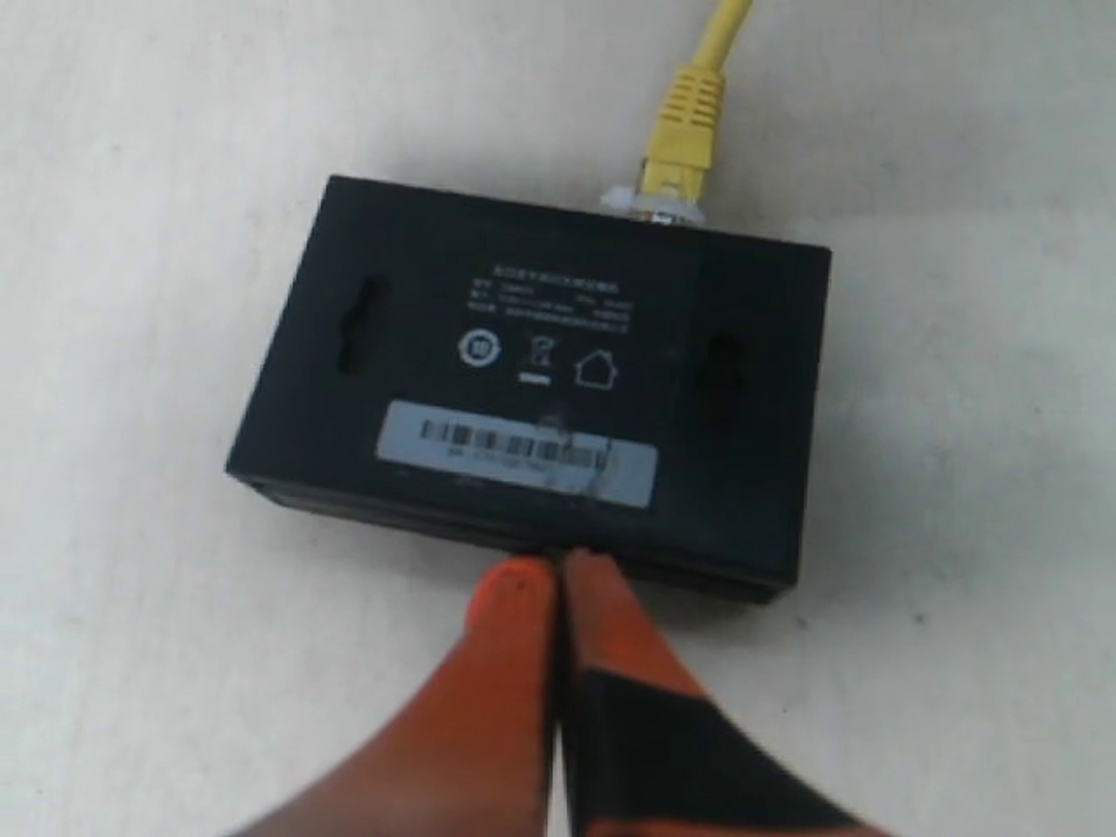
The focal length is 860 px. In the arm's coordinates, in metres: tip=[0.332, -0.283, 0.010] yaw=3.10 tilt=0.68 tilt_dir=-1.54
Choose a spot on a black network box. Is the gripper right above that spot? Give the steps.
Black network box: at (543, 374)
Where the gripper would land: (572, 616)
Offset right in the picture ~ -0.003 m
Offset up in the picture ~ 0.033 m
Picture right, in the arm's axes = (cos(yaw), sin(yaw)) = (cos(3.10), sin(3.10)) = (-0.999, 0.042)
Picture up, in the arm's axes = (-sin(yaw), cos(yaw)) = (-0.042, -0.999)
Move = offset right * picture right + offset up * picture up = -0.003 * (-0.999, 0.042) + 0.033 * (-0.042, -0.999) = (0.002, -0.033) m
Target = tip + move = (0.332, -0.283) + (0.002, -0.033) = (0.334, -0.316) m
Length of the move = sqrt(0.002**2 + (-0.033)**2) = 0.033 m
Lined up (within 0.02 m)? 0.033 >= 0.02, so no
